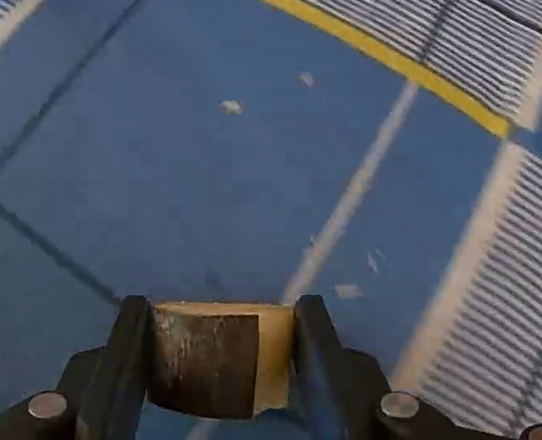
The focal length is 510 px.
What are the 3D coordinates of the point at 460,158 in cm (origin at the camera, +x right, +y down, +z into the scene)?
(5.8, -1.8, 14.6)

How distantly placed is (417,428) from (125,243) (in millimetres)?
92

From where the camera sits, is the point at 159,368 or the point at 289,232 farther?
the point at 289,232

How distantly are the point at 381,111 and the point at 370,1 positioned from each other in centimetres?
4.3

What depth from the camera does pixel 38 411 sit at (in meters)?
0.072

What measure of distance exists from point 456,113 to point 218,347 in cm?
10.4

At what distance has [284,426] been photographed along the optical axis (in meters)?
0.125

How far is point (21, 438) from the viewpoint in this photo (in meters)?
0.066

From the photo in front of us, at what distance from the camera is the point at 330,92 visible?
5.91 inches

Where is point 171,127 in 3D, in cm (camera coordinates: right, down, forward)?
(-2.9, -2.7, 14.5)

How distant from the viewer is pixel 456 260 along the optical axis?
138mm

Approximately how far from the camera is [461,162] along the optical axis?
14.6 cm

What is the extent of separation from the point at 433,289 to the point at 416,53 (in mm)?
76

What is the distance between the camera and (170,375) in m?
0.103

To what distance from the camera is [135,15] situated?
0.508ft

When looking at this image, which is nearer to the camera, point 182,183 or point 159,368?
point 159,368

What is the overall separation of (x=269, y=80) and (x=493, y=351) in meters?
0.105

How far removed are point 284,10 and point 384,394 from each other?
4.91 inches

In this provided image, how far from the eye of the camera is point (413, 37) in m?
0.156

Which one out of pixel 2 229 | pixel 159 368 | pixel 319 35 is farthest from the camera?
pixel 319 35

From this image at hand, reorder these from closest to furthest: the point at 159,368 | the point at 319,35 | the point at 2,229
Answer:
the point at 159,368 < the point at 2,229 < the point at 319,35

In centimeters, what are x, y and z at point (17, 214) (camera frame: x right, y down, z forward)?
(-7.4, -0.1, 13.5)
